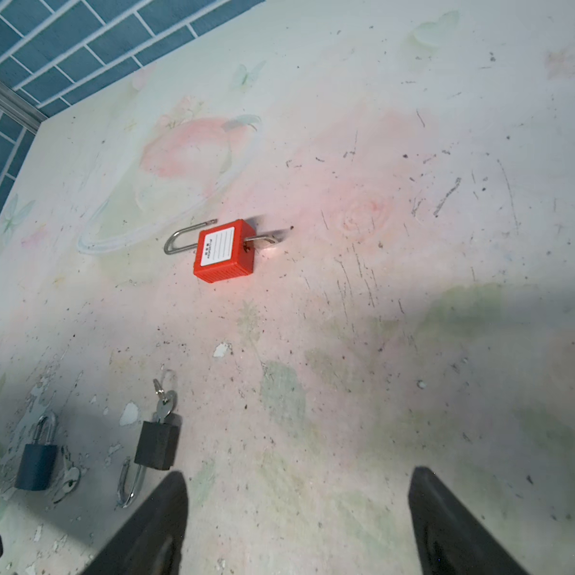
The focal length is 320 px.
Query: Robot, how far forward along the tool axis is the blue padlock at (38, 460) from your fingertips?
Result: I'd say 13.9 centimetres.
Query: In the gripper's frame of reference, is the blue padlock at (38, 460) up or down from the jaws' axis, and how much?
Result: Shift 16.1 centimetres down.
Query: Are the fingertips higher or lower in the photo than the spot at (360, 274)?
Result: The fingertips are lower in the photo.
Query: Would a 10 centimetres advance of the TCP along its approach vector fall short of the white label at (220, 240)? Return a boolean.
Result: true
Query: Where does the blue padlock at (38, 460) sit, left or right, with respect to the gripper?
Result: Left, judging by the image.
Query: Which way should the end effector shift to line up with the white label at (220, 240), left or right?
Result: Left!
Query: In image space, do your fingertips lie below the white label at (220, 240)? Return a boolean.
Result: True.
